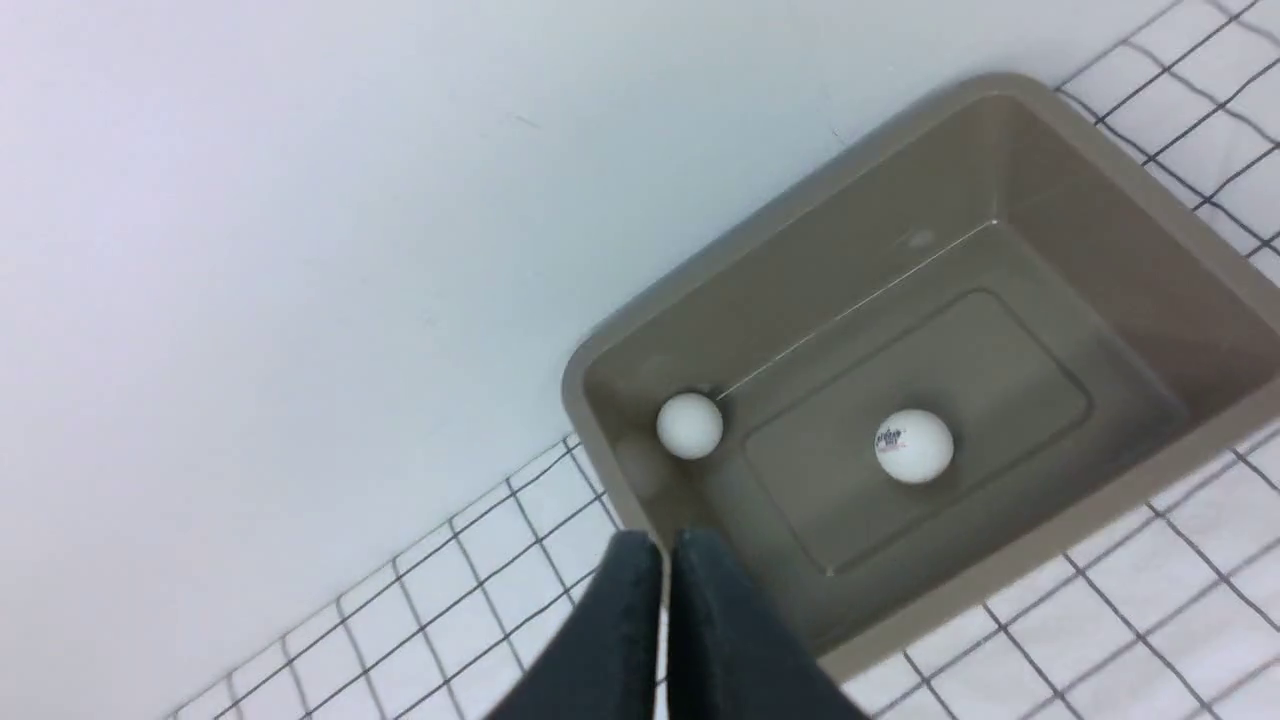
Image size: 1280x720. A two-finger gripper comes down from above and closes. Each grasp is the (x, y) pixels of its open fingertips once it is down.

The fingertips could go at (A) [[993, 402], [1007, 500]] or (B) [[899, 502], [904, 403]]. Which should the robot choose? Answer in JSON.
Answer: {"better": "B", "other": "misses"}

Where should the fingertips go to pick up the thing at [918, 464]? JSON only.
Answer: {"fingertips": [[864, 473], [970, 431]]}

